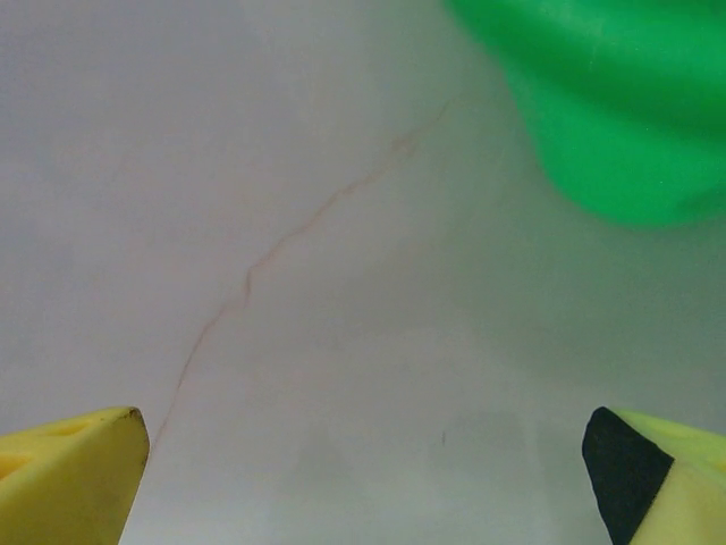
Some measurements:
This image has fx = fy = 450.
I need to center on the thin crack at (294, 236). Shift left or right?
left

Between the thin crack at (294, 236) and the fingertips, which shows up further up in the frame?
the thin crack at (294, 236)

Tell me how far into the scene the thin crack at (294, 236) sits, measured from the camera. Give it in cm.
16.9

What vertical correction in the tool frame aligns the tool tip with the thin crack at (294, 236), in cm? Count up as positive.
0.8

